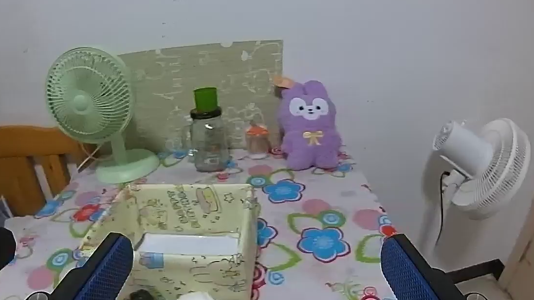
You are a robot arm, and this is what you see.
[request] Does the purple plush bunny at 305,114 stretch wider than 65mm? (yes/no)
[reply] yes
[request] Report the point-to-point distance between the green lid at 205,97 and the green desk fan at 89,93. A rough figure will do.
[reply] approximately 250mm
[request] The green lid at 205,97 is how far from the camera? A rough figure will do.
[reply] approximately 634mm
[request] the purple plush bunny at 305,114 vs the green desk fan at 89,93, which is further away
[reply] the purple plush bunny
